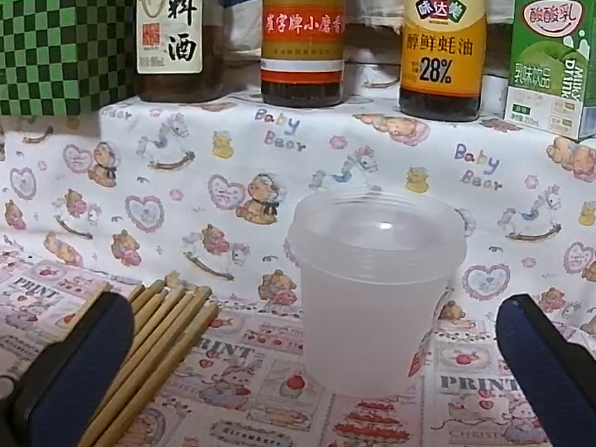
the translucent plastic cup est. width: 0.078 m
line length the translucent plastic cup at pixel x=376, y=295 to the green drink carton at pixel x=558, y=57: 0.201 m
